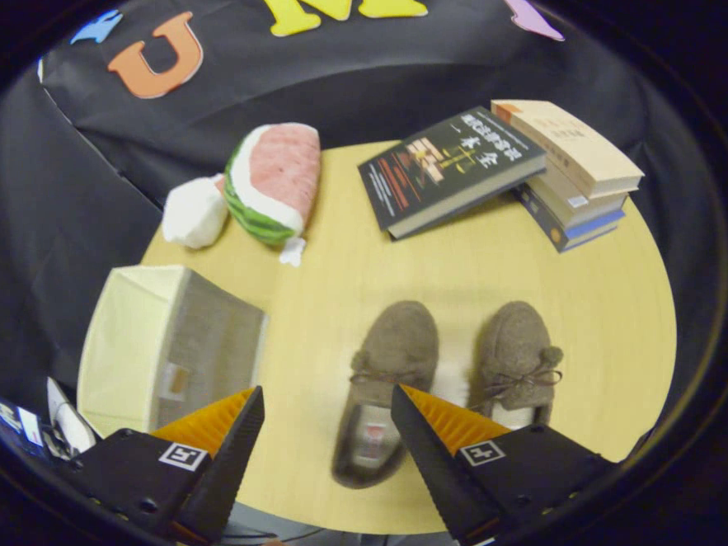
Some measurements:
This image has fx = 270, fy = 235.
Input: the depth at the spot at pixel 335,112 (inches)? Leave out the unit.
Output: 20.6
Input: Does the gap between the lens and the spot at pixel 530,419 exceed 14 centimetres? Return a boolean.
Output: True
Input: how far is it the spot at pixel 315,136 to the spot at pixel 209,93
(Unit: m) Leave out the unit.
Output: 0.354
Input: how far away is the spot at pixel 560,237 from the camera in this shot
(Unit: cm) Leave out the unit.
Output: 30.1
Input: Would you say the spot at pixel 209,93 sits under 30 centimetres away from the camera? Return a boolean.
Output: False
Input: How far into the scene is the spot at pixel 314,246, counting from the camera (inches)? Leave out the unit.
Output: 16.3
